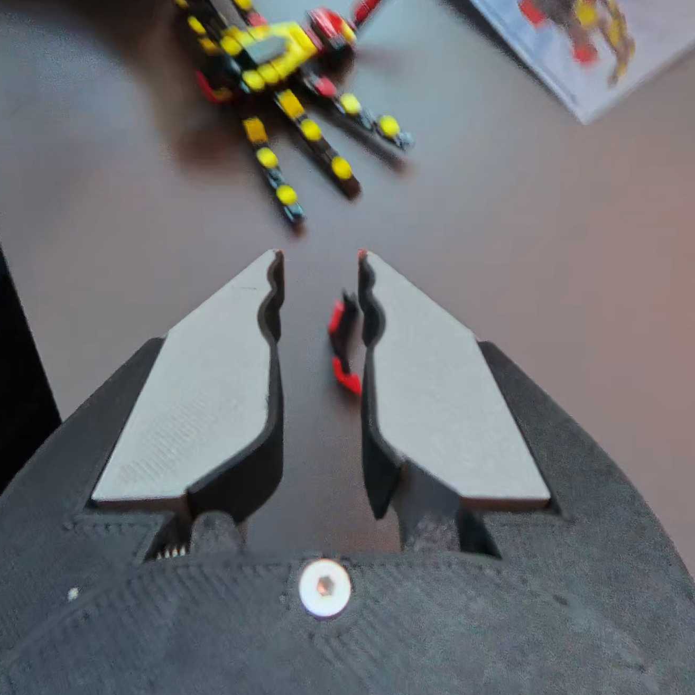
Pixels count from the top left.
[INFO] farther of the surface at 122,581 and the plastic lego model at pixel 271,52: the plastic lego model at pixel 271,52
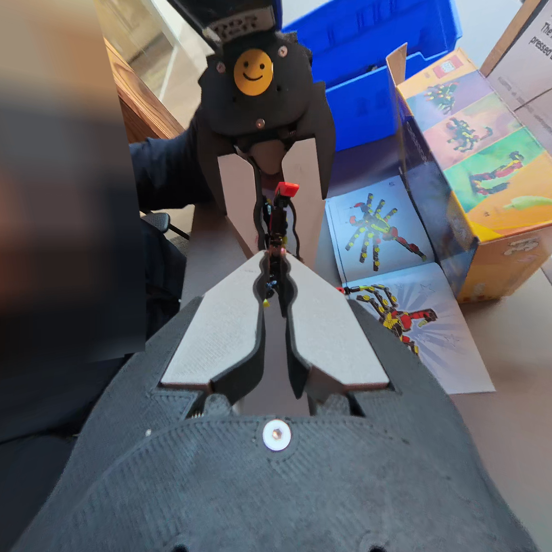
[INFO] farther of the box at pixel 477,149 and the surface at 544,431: the surface at 544,431
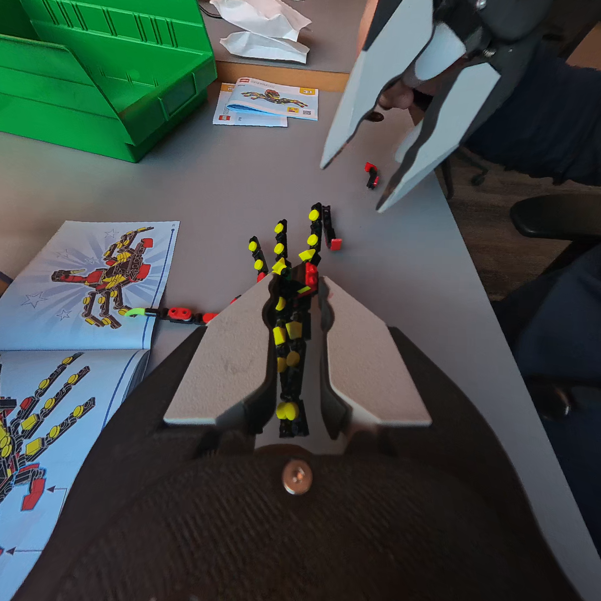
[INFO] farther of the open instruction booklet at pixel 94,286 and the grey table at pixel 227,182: the grey table
